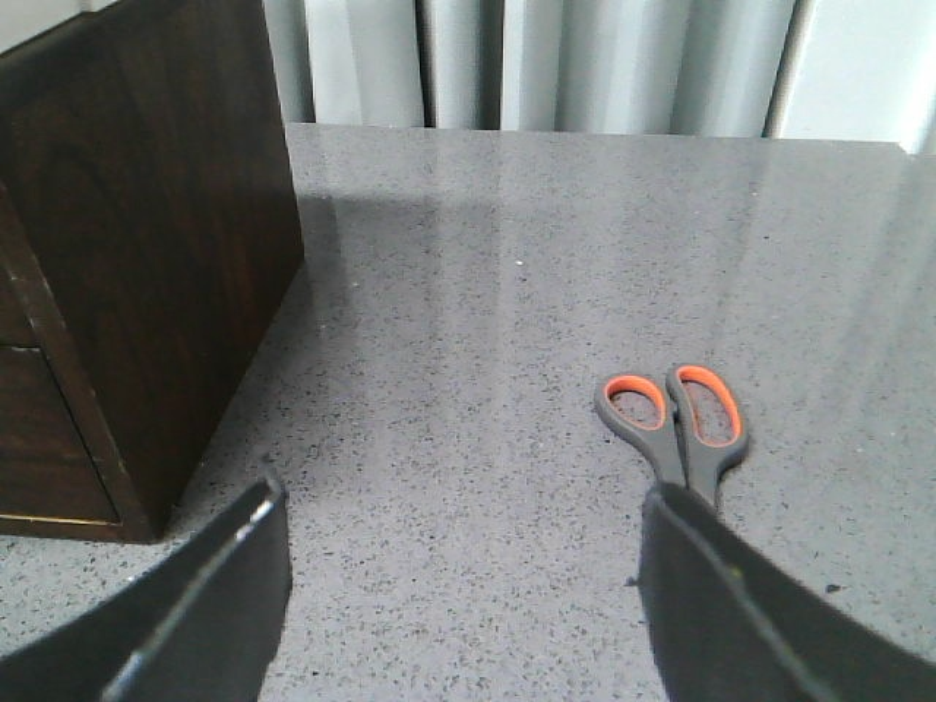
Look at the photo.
Which half of the frame is the worse place to drop a tool that must not touch the scissors, left or right? right
Swiping the scissors away from the gripper: right or left, from the camera's view? right
